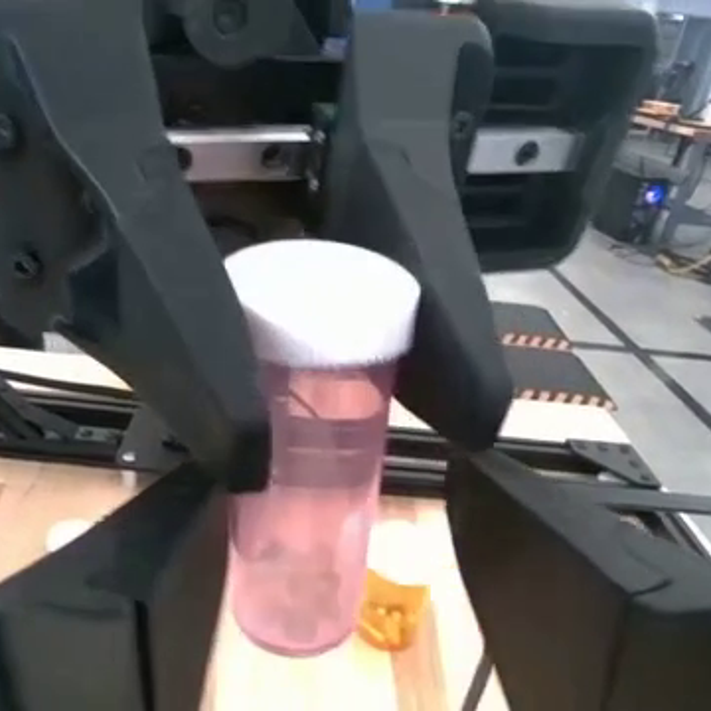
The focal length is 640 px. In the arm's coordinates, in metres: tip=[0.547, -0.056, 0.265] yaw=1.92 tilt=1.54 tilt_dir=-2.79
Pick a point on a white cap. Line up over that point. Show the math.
White cap: at (322, 307)
Spot straight below the gripper: (343, 465)
Gap right in the image ≈ -0.008 m
Gap up in the image ≈ -0.019 m, ignoring height (the point only appears above the landing spot because of the viewpoint)
Image right, in the arm's axes = (cos(yaw), sin(yaw)) = (cos(1.92), sin(1.92)) = (-0.342, 0.940)
Image up, in the arm's axes = (-sin(yaw), cos(yaw)) = (-0.940, -0.342)
Move = gap right * image right + gap up * image up = -0.008 * (-0.342, 0.940) + (-0.019) * (-0.940, -0.342) = (0.021, -0.001) m
New position = tip + move = (0.547, -0.056) + (0.021, -0.001) = (0.568, -0.057) m
Length of the move = sqrt(0.021^2 + (-0.001)^2) = 0.021 m
Already lined up (within 0.02 m)? 0.021 >= 0.02, so no
